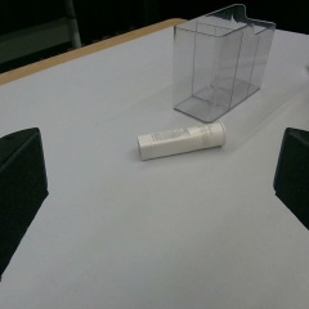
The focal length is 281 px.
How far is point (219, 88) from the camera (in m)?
0.31
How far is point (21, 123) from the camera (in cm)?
36.2
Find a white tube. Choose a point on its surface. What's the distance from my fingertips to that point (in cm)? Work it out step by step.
Where the fingertips would meet: at (153, 142), depth ≈ 10.8 cm
White tube: at (180, 139), depth ≈ 28.1 cm
Forward = object depth - fingertip depth = 28.1 - 10.8 = 17.3 cm
Right of the fingertips ≈ 3.4 cm
Down from the fingertips ≈ -1.0 cm
Distance = √(forward² + right² + down²) = √(17.3² + 3.4² + (-1.0)²) = 17.7 cm
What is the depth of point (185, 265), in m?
0.20
